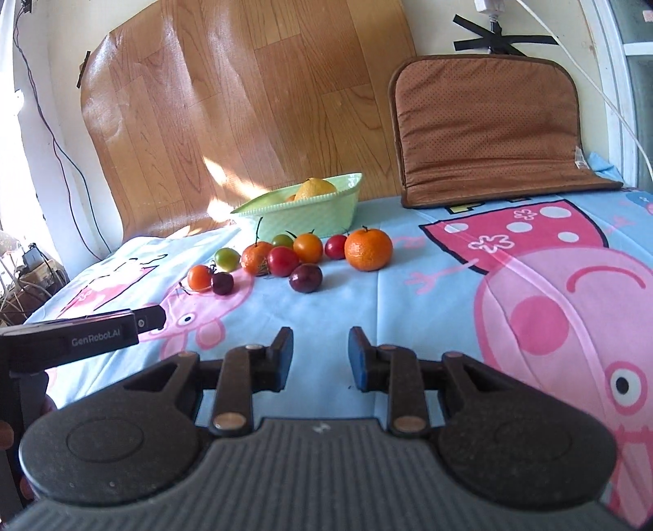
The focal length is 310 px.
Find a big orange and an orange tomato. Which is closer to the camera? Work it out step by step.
Big orange: pixel (368, 248), depth ≈ 25.3 cm
Orange tomato: pixel (307, 246), depth ≈ 30.4 cm
Compare the depths: 25.3 < 30.4
Closer: big orange
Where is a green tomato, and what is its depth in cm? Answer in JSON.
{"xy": [227, 260], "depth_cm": 34.1}
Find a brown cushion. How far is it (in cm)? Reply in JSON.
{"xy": [484, 128], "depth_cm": 43.3}
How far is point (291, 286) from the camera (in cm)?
27.6
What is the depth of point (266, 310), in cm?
25.0
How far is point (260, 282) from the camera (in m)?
0.301
